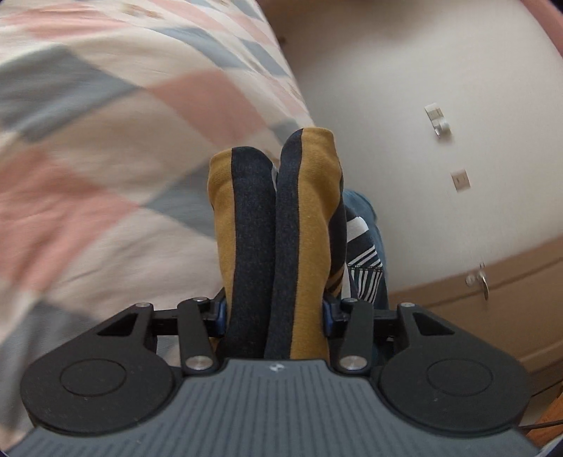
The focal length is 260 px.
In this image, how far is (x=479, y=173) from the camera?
1127 mm

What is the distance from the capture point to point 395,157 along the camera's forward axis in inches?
54.33

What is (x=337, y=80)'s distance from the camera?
4.910ft

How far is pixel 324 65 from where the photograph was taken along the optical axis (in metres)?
1.527

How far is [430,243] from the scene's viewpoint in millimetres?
1315

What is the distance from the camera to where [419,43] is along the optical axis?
3.829 feet

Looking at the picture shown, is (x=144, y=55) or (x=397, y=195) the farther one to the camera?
(x=397, y=195)

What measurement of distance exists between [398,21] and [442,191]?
1.147 metres

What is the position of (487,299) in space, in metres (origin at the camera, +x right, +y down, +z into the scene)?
(1.135, 0.403, 1.041)

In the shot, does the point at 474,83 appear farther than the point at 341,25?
No

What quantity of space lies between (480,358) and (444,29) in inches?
74.71

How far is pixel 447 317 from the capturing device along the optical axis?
1.174 m

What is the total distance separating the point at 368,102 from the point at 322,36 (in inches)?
24.95

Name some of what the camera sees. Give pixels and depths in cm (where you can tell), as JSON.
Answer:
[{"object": "small switch plate", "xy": [460, 180], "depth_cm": 119.3}, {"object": "garment", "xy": [277, 225]}, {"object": "pale wall", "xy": [404, 88], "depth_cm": 128.8}, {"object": "quilt", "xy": [123, 148]}, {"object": "brown door", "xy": [510, 291]}]

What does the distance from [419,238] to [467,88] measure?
3.159 feet

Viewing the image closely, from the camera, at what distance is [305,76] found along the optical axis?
1.608 metres

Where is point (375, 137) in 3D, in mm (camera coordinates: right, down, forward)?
(584, -518, 1429)

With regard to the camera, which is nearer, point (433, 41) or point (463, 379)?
point (463, 379)
